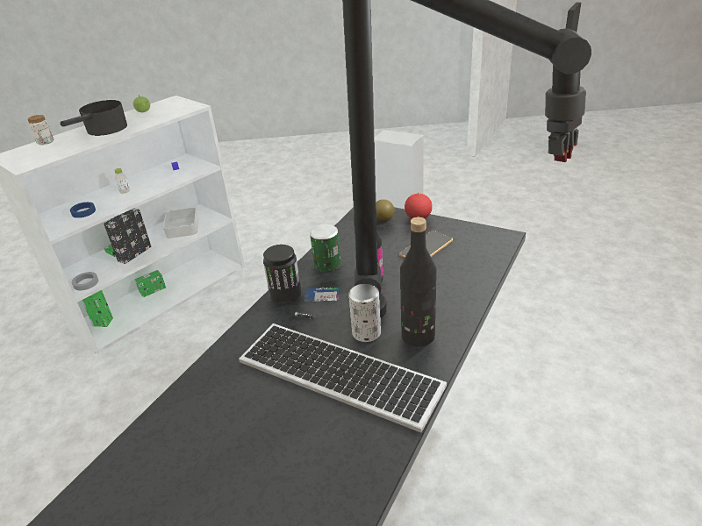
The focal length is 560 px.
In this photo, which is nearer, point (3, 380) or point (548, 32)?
point (548, 32)

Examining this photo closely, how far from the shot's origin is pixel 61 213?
2.40 m

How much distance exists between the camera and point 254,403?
44.57 inches

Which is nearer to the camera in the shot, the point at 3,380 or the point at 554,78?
the point at 554,78

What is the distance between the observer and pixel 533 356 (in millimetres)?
2347

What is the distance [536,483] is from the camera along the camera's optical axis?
6.120 feet

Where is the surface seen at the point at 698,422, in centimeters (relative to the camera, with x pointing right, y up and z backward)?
(126.3, -57.8, -202.2)

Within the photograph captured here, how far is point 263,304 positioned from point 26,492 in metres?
1.30

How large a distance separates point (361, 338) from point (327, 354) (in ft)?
0.29

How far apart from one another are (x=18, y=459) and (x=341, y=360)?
160.9 cm

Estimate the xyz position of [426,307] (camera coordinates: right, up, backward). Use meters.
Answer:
(0.160, -0.094, -1.176)

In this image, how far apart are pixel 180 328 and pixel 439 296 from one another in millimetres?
1660

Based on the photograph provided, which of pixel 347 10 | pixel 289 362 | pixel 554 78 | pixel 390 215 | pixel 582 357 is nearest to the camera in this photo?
pixel 347 10

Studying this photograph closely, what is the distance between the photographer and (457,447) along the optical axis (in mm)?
2002

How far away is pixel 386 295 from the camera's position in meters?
1.39

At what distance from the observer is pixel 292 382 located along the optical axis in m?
1.17

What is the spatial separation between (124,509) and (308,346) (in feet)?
1.55

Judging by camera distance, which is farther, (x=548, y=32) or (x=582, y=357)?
(x=582, y=357)

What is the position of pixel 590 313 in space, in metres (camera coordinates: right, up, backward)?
(1.093, -0.231, -2.545)

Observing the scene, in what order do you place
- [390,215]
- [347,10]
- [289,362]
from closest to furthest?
[347,10] < [289,362] < [390,215]

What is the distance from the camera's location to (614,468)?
6.204ft

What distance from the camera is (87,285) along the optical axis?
2424mm

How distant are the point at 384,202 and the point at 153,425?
894 millimetres
